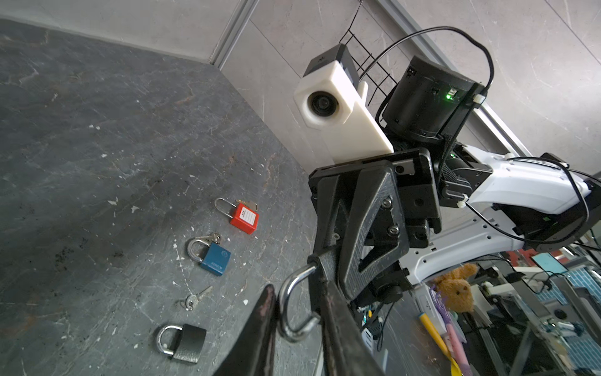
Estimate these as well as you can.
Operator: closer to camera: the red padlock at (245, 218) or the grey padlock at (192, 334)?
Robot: The grey padlock.
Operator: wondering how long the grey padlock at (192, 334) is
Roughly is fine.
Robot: 5 cm.
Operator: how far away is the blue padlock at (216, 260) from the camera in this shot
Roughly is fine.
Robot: 31 cm.
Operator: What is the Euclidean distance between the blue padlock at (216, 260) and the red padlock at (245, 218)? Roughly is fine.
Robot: 9 cm.
